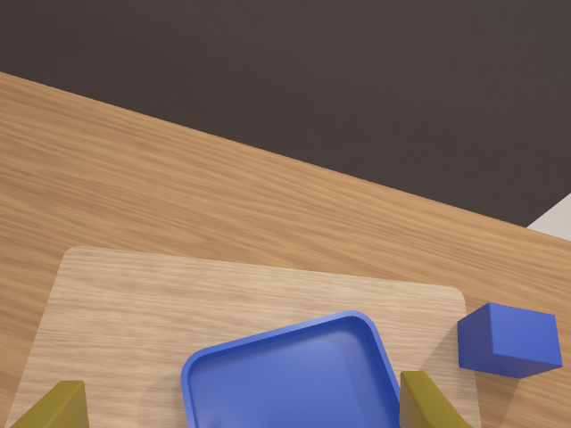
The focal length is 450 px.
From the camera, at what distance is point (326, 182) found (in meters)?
0.507

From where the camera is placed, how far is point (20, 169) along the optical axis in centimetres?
46.9

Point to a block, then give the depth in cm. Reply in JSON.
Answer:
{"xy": [508, 341], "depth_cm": 37.5}

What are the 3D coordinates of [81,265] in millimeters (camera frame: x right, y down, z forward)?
(-193, 49, 427)

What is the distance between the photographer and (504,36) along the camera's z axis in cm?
54.9

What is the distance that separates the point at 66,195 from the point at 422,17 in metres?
0.463

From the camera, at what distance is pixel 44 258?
1.398 ft

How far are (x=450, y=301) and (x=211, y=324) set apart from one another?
0.778ft

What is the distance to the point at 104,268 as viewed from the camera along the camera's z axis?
1.404 feet

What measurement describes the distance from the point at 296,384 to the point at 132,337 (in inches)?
5.96

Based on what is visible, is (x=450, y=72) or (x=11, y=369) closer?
(x=11, y=369)

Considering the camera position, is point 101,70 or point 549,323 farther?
point 101,70

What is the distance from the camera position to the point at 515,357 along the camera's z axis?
0.369 m

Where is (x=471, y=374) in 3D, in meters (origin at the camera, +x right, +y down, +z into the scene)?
(0.174, 0.150, 0.421)

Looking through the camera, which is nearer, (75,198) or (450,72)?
(75,198)

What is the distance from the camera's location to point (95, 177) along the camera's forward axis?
47.5 centimetres

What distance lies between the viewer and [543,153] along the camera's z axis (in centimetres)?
68.9

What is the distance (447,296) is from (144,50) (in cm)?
59.3
